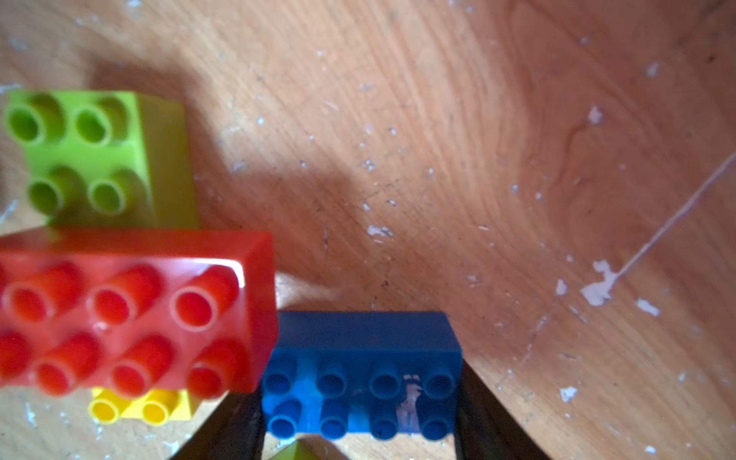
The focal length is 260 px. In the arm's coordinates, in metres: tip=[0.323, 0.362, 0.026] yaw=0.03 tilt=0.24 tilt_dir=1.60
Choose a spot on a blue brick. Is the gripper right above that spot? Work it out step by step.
Blue brick: at (360, 374)
Where the gripper would land: (362, 371)
Offset right in the image ≈ -0.001 m
Offset up in the image ≈ 0.012 m
Image right, in the arm's axes = (cos(yaw), sin(yaw)) = (cos(0.03), sin(0.03)) = (1.000, 0.030)
Image up, in the arm's axes = (-sin(yaw), cos(yaw)) = (-0.030, 1.000)
Move = offset right · image right + offset up · image up = -0.001 · (1.000, 0.030) + 0.012 · (-0.030, 1.000) = (-0.001, 0.012) m
Goal = tip + move = (0.323, 0.362) + (-0.001, 0.012) = (0.322, 0.374) m
Distance to move = √((-0.001)² + 0.012²) = 0.012 m
Lined up (within 0.02 m)? 0.012 < 0.02, so yes
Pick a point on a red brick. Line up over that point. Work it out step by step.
Red brick: at (132, 314)
Where the gripper would land: (362, 371)
Offset right in the image ≈ -0.046 m
Offset up in the image ≈ 0.043 m
Image right, in the arm's axes = (cos(yaw), sin(yaw)) = (cos(0.03), sin(0.03)) = (1.000, 0.030)
Image up, in the arm's axes = (-sin(yaw), cos(yaw)) = (-0.030, 1.000)
Move = offset right · image right + offset up · image up = -0.046 · (1.000, 0.030) + 0.043 · (-0.030, 1.000) = (-0.047, 0.042) m
Goal = tip + move = (0.323, 0.362) + (-0.047, 0.042) = (0.276, 0.404) m
Distance to move = √((-0.047)² + 0.042²) = 0.063 m
Lined up before moving (within 0.02 m)? 0.063 ≥ 0.02, so no
